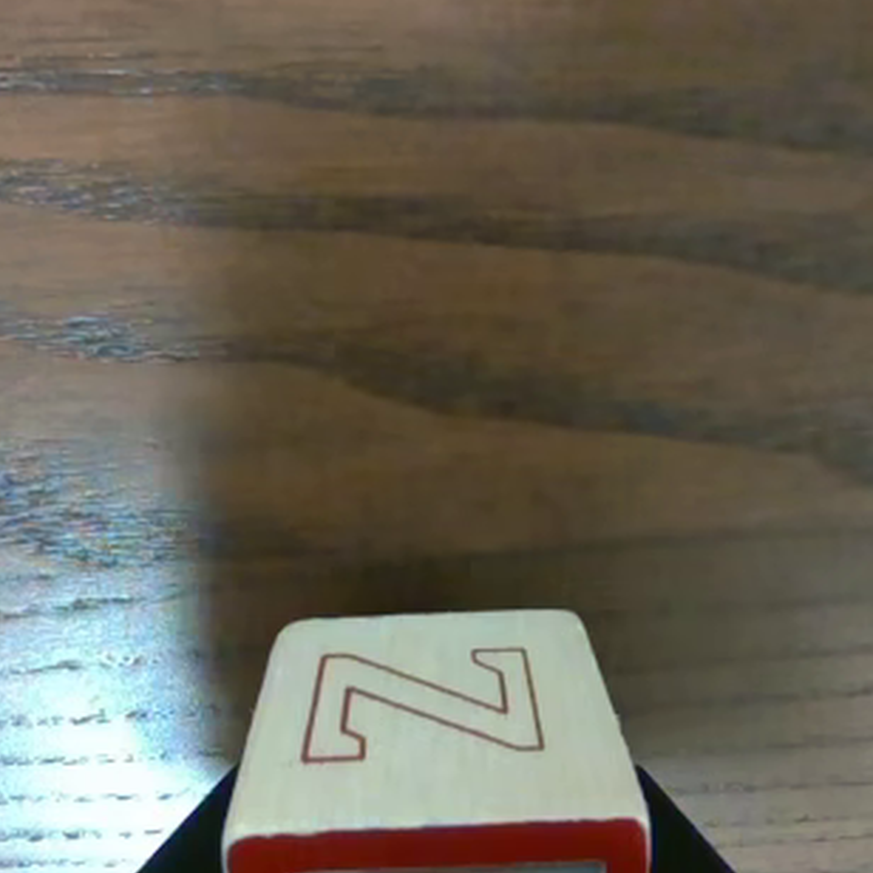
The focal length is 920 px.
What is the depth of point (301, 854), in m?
0.07
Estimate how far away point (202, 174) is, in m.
0.09
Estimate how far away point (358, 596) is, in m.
0.10
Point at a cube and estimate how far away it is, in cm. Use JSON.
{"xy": [435, 829], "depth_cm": 6.6}
